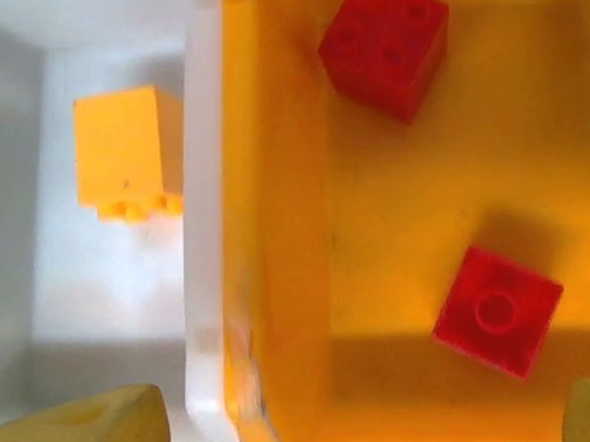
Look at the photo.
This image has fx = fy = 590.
**Question:** If someone slid the orange container at <569, 146> over to the red square plastic brick at <498, 312>, would it travel up or down in the frame?
**Answer:** down

**Question:** Is the orange container at <569, 146> right or left of the gripper's fingertips from this viewpoint?
**Answer:** right

**Question:** Are the jaws located left of the red square plastic brick at <498, 312> in this frame?
**Answer:** yes

**Question:** If the gripper moves 0.04 meters straight forward, do its fingertips overshoot the position level with the red square plastic brick at <498, 312>?
**Answer:** no

